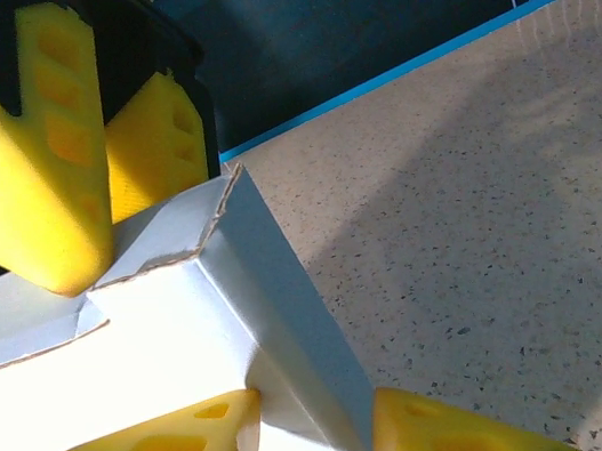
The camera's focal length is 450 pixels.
Can you tell how far the spot at pixel x=358, y=401 is from the camera (centimetres)?

around 10.6 centimetres

What's the distance from my viewpoint to the spot at pixel x=72, y=196 (centimetres)?

around 9.1 centimetres

Determine whether the spot at pixel x=306, y=17 is positioned farther from the camera than the spot at pixel x=123, y=30.

yes

Give the 3D distance separating the spot at pixel x=72, y=196 and the spot at pixel x=87, y=66. Give it in centimetres.

around 3.5 centimetres

